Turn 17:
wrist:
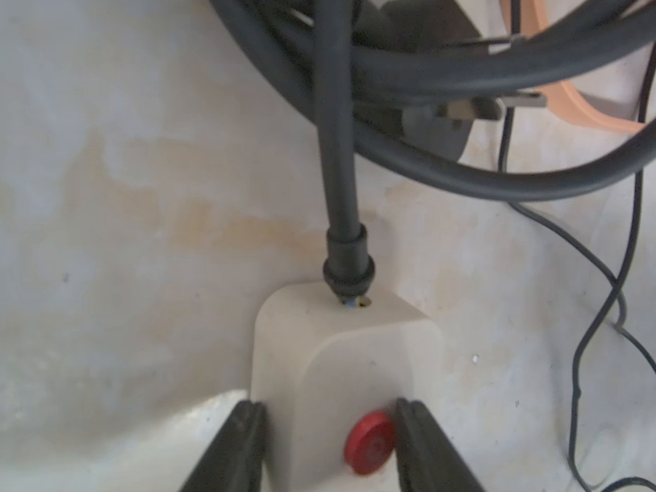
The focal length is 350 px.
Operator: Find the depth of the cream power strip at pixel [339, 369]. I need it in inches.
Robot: Approximately 3.2 inches.
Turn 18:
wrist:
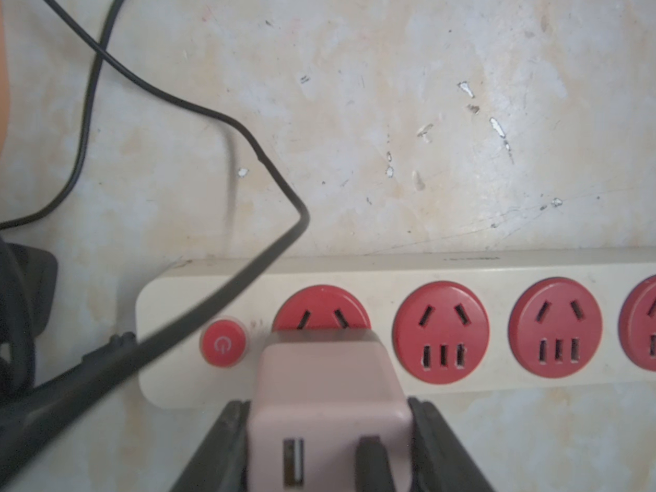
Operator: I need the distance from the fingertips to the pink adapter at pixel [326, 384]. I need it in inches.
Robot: About 0.4 inches straight-line.
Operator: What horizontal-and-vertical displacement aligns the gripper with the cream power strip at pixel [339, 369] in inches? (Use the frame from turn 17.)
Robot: Shift 0.2 inches right and 0.8 inches up.
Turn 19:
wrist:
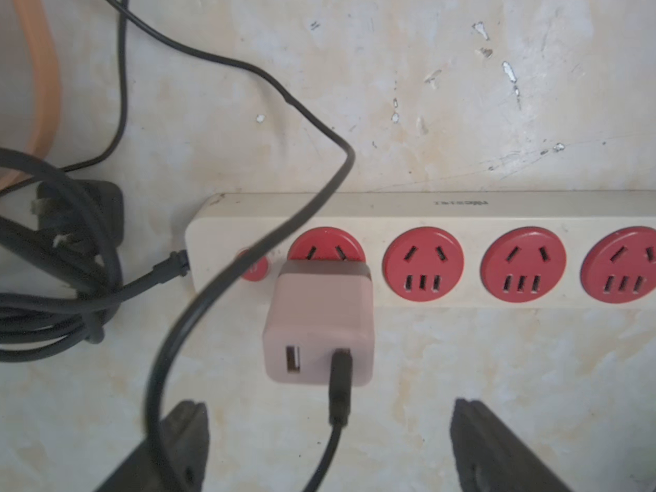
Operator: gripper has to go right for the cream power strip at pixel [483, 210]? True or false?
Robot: True.
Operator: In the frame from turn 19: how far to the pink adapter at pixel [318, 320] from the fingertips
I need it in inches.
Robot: It measures 1.4 inches.
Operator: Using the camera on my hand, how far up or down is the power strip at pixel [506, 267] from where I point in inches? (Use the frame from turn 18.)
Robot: Estimate: 0.4 inches up.
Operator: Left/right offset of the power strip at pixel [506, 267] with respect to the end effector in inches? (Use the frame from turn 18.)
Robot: Looks like 2.8 inches right.
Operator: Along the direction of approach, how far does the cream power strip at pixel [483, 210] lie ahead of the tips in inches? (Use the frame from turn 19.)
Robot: Approximately 3.2 inches.
